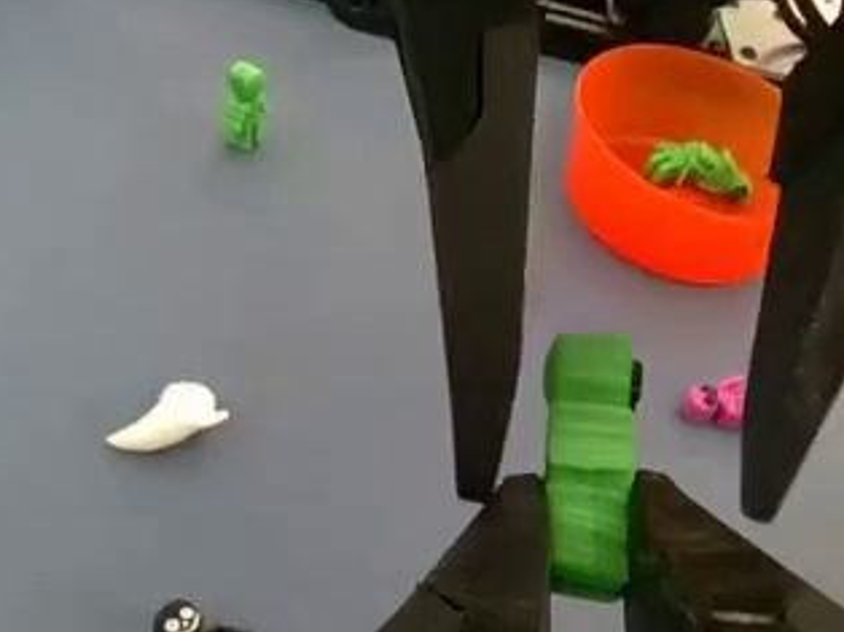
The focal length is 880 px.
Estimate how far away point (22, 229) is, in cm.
30.0
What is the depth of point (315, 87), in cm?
38.9
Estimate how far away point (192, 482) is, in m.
0.258
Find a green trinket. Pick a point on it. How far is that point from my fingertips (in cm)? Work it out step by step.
Where the fingertips would meet: at (586, 537), depth ≈ 10.9 cm
Green trinket: at (589, 485), depth ≈ 10.2 cm
Forward = object depth - fingertip depth = 10.2 - 10.9 = -0.7 cm
Right of the fingertips ≈ 0.0 cm
Down from the fingertips ≈ -0.7 cm
Straight-line distance = sqrt(forward^2 + right^2 + down^2) = sqrt((-0.7)^2 + 0.0^2 + (-0.7)^2) = 1.0 cm
